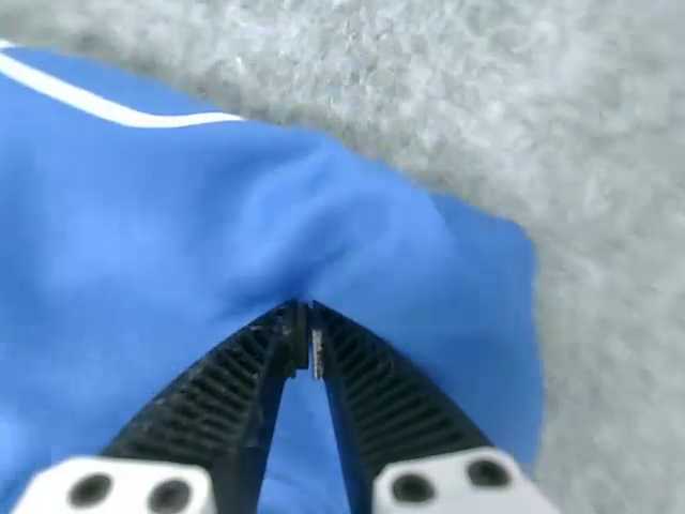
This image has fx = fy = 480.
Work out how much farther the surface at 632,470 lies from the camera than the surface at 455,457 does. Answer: 66mm, approximately.
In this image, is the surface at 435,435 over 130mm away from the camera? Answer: no
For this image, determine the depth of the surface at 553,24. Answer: 105mm, roughly.
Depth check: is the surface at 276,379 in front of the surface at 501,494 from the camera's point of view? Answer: no
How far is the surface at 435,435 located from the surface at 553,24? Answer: Roughly 89mm in a straight line.
